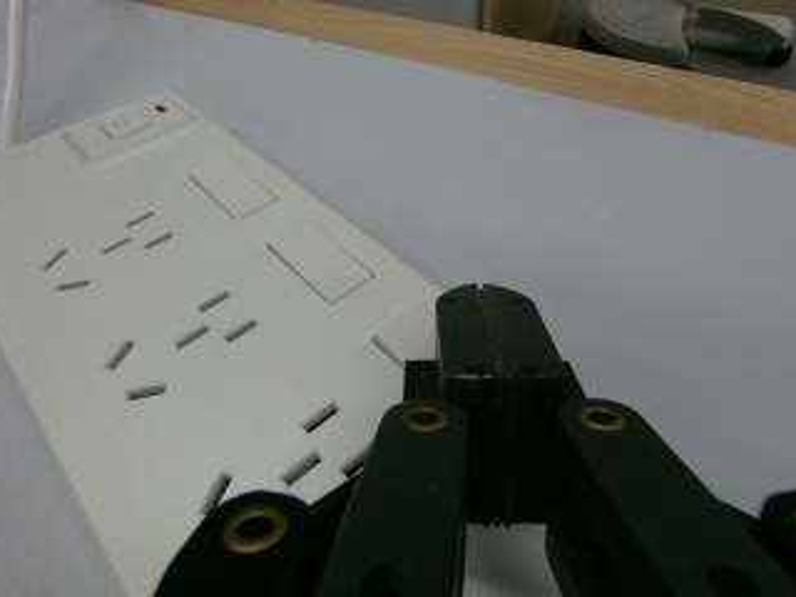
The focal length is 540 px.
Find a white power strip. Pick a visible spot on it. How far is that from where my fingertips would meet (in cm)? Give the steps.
Where the fingertips would meet: at (474, 339), depth ~ 11.2 cm
White power strip: at (210, 322), depth ~ 12.5 cm
Forward = object depth - fingertip depth = 12.5 - 11.2 = 1.3 cm
Right of the fingertips ~ -6.0 cm
Down from the fingertips ~ -0.3 cm
Total distance = sqrt(forward**2 + right**2 + down**2) = sqrt(1.3**2 + (-6.0)**2 + (-0.3)**2) = 6.1 cm
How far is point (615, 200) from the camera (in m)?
0.191
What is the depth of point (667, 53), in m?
1.465
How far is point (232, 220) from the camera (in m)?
0.150
